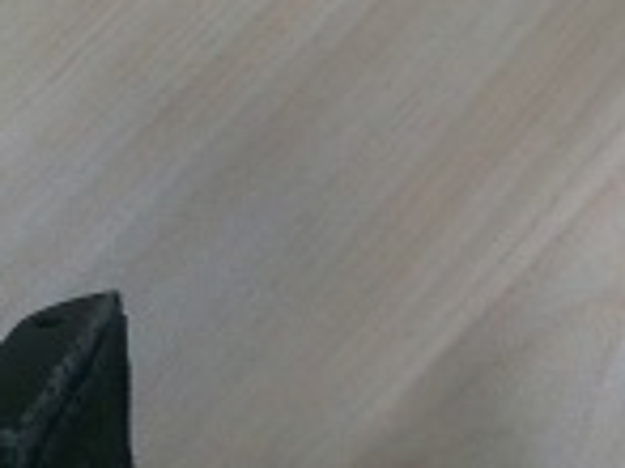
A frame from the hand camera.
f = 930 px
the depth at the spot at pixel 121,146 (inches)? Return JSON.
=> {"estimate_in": 6.0}
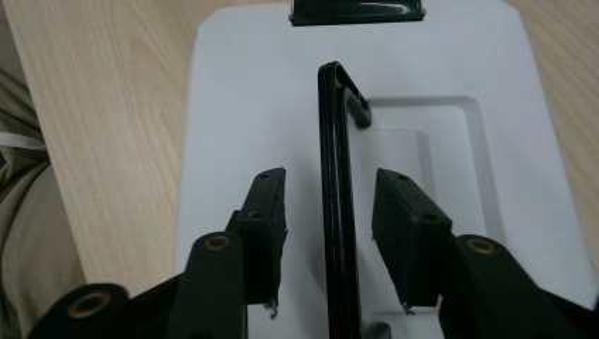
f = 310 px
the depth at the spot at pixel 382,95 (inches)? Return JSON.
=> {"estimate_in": 6.3}
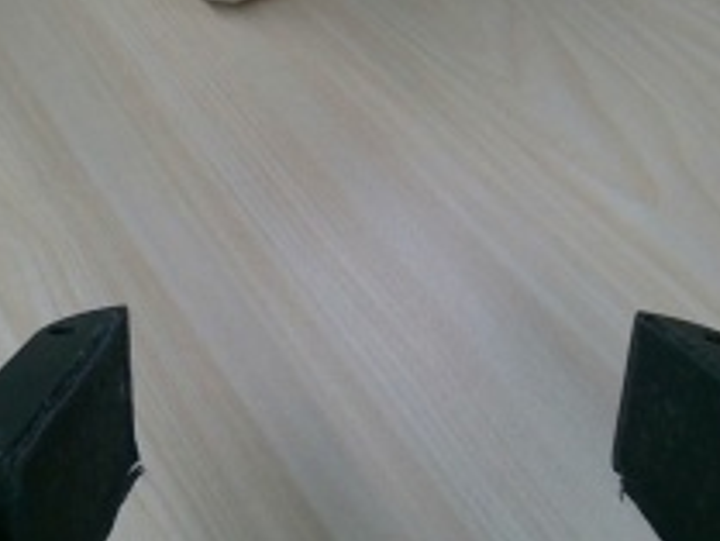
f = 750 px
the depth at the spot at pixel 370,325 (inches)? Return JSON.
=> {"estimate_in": 7.9}
